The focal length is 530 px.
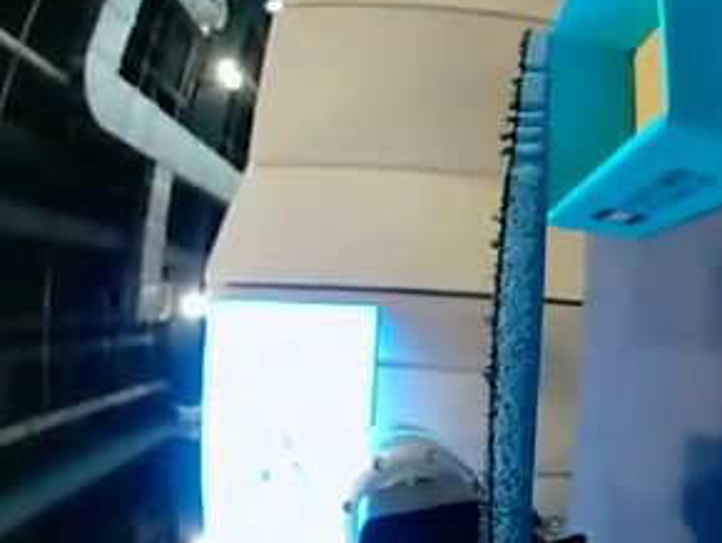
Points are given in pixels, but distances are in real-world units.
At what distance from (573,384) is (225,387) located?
1.314m

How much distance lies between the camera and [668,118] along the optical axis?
291 millimetres

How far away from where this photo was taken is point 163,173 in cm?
571.9

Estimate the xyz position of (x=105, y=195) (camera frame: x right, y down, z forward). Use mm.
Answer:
(-2668, -853, 4938)

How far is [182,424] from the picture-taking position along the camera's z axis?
597.1 centimetres

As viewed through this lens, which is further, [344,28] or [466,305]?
[344,28]

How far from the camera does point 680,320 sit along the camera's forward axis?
49.1 centimetres

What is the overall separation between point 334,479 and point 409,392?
0.423 meters

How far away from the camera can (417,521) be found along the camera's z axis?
22.0 centimetres

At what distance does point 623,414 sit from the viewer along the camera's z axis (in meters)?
0.620

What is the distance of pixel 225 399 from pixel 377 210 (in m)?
0.942

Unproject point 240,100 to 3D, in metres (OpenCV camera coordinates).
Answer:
(-1.567, -2.089, 6.142)

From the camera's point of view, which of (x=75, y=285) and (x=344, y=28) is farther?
(x=75, y=285)

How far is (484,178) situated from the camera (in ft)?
7.346

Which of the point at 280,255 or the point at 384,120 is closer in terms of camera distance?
the point at 280,255

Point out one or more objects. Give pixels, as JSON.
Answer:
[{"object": "edge-on insole", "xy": [514, 372]}]

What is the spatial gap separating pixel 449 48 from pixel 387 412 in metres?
1.610

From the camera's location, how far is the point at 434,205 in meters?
2.140
